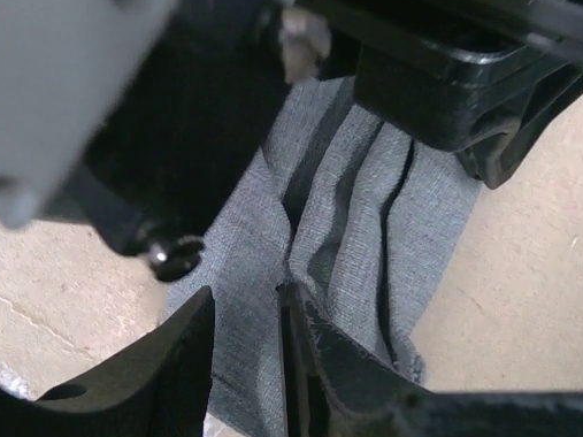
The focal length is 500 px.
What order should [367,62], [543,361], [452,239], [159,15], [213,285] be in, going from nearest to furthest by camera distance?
[159,15] < [367,62] < [213,285] < [452,239] < [543,361]

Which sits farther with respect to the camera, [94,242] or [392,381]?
[94,242]

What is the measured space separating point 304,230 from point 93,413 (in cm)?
12.5

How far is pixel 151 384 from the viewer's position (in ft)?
0.25

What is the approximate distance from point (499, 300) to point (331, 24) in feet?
0.54

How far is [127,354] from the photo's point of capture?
92 mm

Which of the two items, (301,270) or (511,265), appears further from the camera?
(511,265)

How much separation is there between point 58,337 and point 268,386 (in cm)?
7.8

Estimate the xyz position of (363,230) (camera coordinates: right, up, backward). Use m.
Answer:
(0.025, -0.004, -0.169)

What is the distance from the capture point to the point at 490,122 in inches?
3.27

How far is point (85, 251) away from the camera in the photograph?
172mm

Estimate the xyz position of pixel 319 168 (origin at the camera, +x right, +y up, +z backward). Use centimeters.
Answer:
(0.9, 1.7, -17.3)

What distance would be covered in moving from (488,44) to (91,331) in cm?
16.2

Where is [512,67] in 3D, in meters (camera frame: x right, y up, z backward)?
(0.032, 0.022, -0.071)

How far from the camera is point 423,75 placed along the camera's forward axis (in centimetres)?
7.2

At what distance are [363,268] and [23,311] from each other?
120mm

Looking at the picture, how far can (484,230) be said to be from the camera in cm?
20.0

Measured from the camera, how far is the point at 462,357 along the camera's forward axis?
0.21 m

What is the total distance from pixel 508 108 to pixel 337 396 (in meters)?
0.06

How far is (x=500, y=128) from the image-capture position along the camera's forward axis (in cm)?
9.1

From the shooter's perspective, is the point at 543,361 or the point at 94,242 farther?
the point at 543,361

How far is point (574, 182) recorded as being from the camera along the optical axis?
0.668 ft

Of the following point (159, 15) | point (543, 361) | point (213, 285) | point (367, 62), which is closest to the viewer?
point (159, 15)
